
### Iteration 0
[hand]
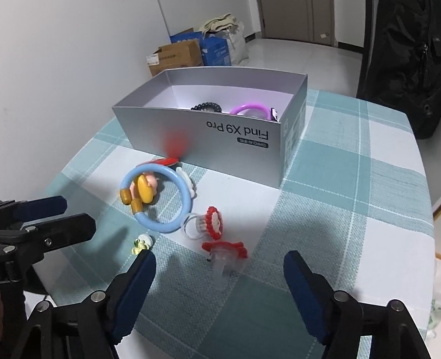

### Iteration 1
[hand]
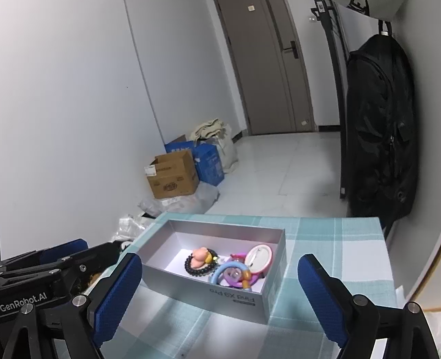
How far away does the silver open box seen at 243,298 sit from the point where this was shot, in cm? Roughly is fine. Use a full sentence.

The photo places the silver open box seen at 243,298 at a depth of 17 centimetres.

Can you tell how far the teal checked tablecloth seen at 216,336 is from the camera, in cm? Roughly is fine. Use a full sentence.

Measured from the camera, the teal checked tablecloth seen at 216,336 is 18 centimetres away.

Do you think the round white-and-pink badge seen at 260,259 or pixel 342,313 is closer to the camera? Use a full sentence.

Between the round white-and-pink badge seen at 260,259 and pixel 342,313, the one that comes first in depth is pixel 342,313.

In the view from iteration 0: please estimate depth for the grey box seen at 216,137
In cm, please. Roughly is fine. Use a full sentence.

The depth of the grey box seen at 216,137 is 16 centimetres.

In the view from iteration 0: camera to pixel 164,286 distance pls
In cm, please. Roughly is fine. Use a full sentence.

The distance between the lens and pixel 164,286 is 13 centimetres.

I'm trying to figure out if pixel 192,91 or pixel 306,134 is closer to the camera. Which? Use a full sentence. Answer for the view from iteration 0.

Between pixel 192,91 and pixel 306,134, the lens is nearest to pixel 306,134.

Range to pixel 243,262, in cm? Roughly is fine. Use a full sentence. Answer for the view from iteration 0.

The distance from the camera to pixel 243,262 comes out to 13 centimetres.

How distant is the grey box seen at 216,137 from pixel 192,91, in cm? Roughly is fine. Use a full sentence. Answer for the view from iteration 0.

The estimated distance from the grey box seen at 216,137 to pixel 192,91 is 13 centimetres.

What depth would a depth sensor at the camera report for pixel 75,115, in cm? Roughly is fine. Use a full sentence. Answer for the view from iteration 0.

The distance from the camera to pixel 75,115 comes out to 80 centimetres.

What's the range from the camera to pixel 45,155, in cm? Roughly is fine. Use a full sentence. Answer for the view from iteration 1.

Pixel 45,155 is at a depth of 72 centimetres.

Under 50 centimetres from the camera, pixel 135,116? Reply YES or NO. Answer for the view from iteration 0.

YES

